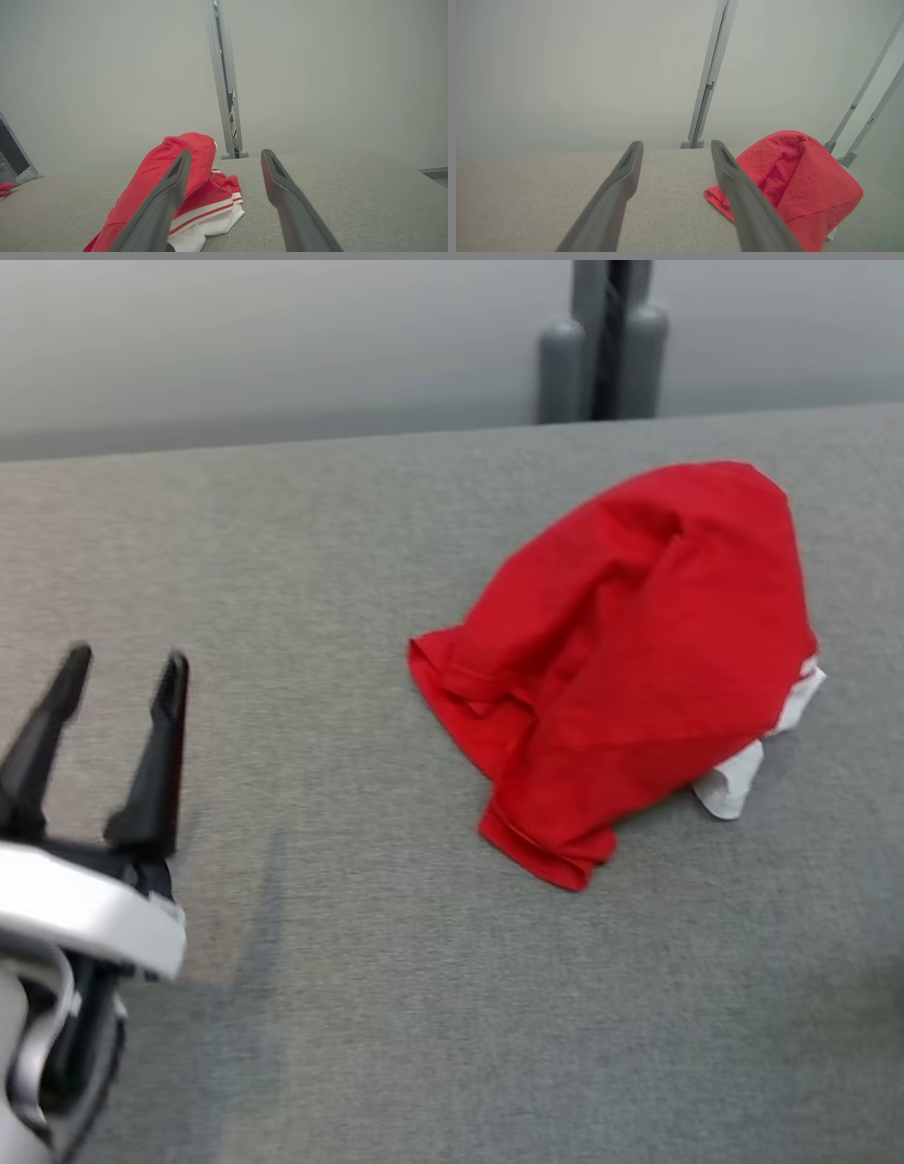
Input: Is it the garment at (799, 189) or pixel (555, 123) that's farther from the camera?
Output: pixel (555, 123)
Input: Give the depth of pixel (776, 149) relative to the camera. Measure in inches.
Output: 10.8 in
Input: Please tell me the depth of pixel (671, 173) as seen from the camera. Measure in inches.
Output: 13.5 in
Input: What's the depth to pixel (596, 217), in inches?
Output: 2.4 in
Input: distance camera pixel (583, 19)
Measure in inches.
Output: 17.7 in
